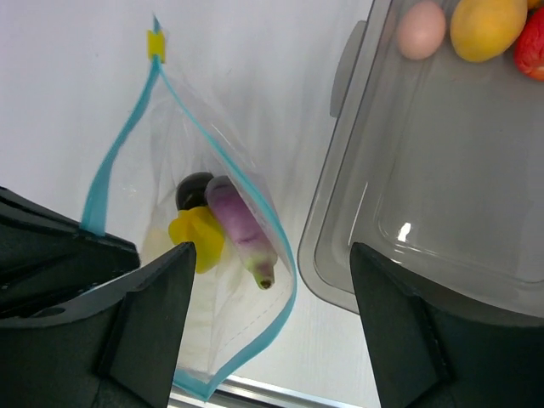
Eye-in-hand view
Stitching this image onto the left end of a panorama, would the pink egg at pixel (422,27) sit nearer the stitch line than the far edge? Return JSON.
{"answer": "yes"}
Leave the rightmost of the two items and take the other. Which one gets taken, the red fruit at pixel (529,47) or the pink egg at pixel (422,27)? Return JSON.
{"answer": "the pink egg"}
